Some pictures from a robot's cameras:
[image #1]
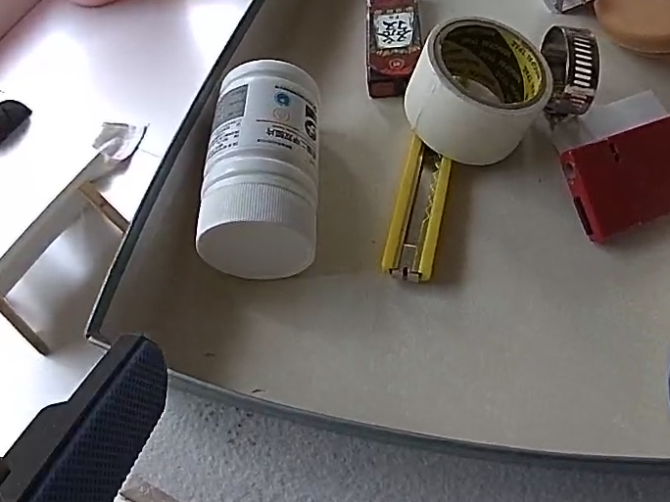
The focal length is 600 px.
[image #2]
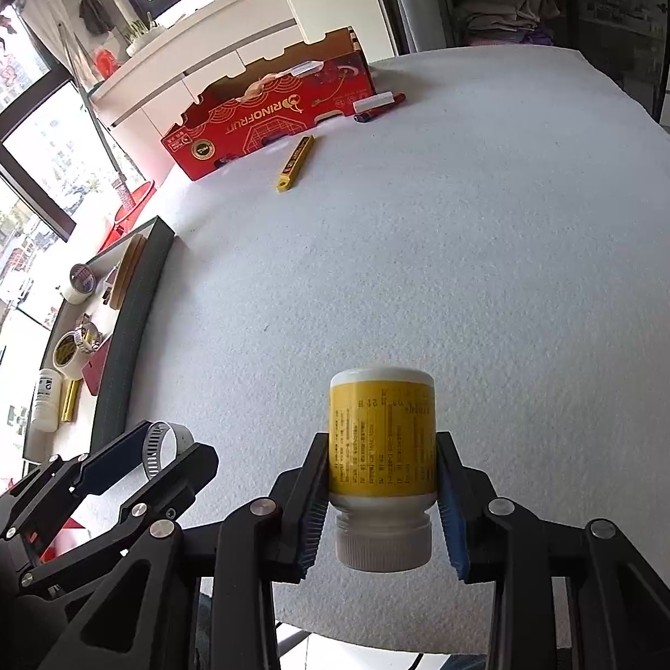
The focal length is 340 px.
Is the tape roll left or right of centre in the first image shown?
Right.
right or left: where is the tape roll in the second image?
Left.
